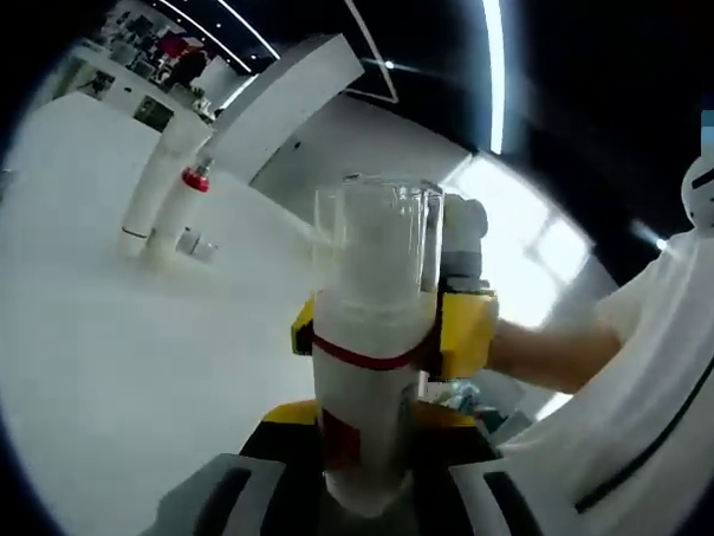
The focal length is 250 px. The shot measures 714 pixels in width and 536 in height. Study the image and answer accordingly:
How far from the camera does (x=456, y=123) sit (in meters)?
2.553

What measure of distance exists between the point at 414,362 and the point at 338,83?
3.211 meters

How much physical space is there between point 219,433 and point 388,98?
3.735 metres

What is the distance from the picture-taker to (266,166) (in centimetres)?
334.3

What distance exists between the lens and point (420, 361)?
69 mm

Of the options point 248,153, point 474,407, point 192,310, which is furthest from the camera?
point 248,153

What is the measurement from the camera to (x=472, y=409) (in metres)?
1.163

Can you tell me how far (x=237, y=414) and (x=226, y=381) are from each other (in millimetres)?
41

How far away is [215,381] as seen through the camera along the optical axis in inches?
8.31

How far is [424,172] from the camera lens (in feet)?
8.453

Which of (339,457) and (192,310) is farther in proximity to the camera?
(192,310)

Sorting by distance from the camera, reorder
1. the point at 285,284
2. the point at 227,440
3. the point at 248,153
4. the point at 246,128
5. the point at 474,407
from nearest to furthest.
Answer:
the point at 227,440
the point at 285,284
the point at 474,407
the point at 246,128
the point at 248,153

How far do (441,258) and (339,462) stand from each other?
143 mm

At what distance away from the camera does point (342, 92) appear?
3.300m

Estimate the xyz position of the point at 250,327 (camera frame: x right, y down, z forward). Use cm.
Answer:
(-15.9, 8.4, 33.8)

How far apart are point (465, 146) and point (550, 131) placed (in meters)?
1.077

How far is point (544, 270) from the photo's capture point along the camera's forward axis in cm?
192.0

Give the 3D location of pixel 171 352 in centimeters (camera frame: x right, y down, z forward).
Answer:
(-19.1, 8.0, 19.3)

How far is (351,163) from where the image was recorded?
9.467 feet

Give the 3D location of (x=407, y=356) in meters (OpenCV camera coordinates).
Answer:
(0.014, 0.025, 0.065)

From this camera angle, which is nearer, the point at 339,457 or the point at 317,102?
the point at 339,457

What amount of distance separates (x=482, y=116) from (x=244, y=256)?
286.4 cm

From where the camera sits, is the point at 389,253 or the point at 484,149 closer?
the point at 389,253
